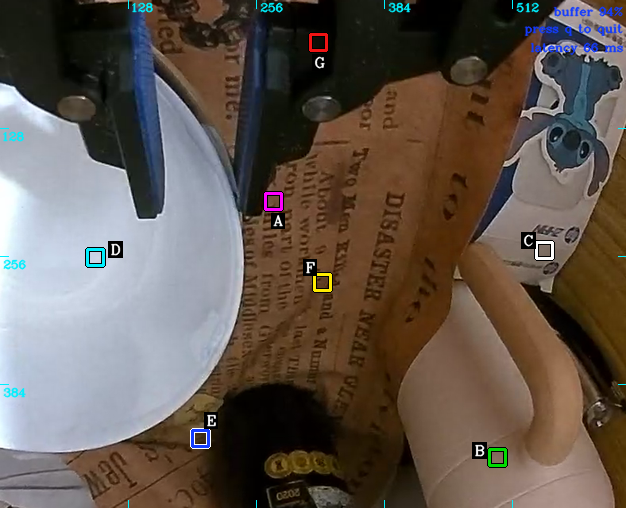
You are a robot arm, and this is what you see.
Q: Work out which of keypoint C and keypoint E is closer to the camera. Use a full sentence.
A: Of keypoint E and keypoint C, the one nearer the lens is keypoint C.
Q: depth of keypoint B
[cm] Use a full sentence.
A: In this image, the depth of keypoint B is roughly 16.8 cm.
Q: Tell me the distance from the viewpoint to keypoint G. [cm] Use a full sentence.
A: The z-distance from the camera to keypoint G is 7.5 cm.
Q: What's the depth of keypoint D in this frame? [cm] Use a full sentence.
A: Along the camera's viewing axis, keypoint D is 15.5 cm out.
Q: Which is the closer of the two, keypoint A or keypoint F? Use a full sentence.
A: Keypoint A and keypoint F differ in depth, and the closer of them is keypoint A.
